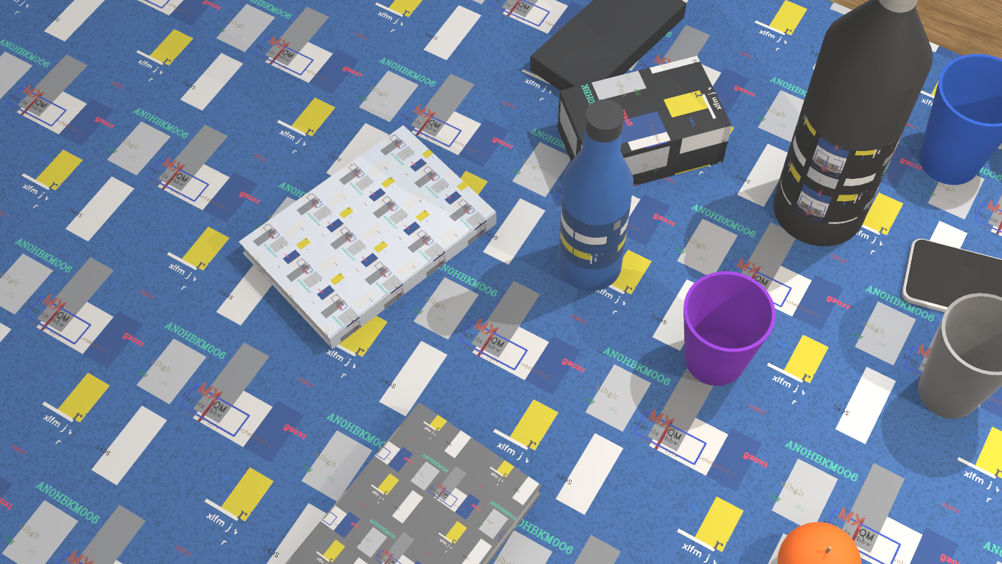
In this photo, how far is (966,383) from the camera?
106.9cm

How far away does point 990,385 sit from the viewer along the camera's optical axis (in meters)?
1.06

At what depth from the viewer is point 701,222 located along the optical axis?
49.10 inches

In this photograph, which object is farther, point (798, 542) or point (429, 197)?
point (429, 197)

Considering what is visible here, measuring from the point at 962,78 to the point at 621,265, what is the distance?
36.8 cm

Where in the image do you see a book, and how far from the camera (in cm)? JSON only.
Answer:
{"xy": [368, 235], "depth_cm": 121.8}

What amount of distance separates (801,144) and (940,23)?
1183 mm

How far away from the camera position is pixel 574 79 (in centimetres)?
130.4

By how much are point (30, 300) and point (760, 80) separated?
749 millimetres

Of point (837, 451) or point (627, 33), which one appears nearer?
point (837, 451)

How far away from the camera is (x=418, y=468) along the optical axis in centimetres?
110.2

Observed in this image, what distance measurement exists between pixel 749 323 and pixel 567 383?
0.17 meters

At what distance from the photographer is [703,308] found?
114.8 cm

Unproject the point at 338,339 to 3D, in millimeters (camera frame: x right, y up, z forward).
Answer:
(-148, -52, 1177)

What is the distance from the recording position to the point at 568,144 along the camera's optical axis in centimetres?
127.4

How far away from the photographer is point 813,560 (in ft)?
3.35

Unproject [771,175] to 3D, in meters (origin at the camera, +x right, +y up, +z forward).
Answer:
(0.265, 0.104, 1.273)

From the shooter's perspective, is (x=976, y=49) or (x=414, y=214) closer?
(x=414, y=214)
